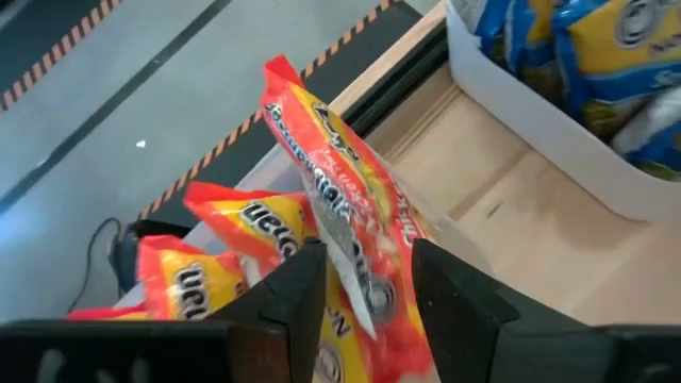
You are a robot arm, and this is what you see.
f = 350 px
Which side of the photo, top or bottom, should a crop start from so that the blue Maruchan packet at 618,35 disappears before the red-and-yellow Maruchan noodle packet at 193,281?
top
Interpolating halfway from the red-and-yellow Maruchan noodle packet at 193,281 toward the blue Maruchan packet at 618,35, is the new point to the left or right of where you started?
right
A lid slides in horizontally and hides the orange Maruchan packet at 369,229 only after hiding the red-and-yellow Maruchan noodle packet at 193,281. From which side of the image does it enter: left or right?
left
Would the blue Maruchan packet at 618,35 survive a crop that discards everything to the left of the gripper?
yes
